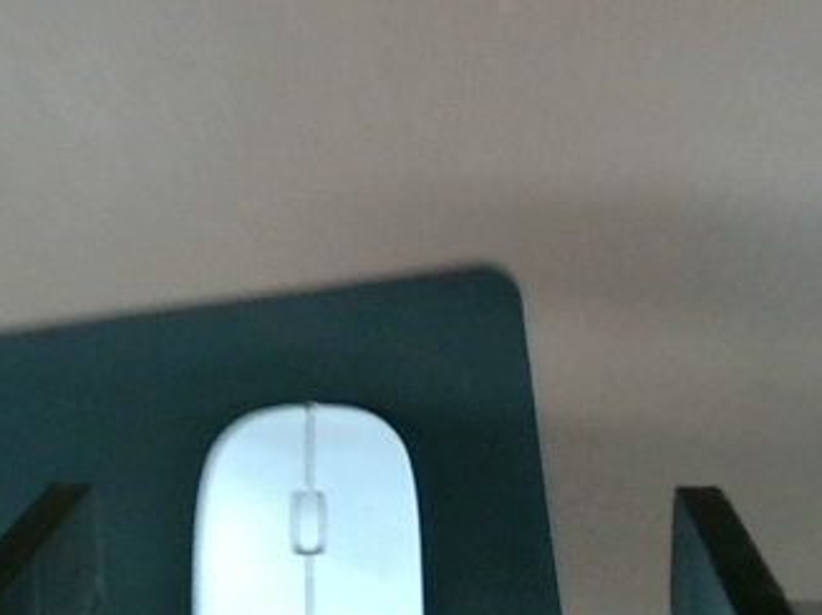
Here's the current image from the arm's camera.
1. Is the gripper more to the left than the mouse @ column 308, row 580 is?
No
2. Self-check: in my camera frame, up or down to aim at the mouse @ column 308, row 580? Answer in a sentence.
For pointing at the mouse @ column 308, row 580, the required shift in the wrist image is down.
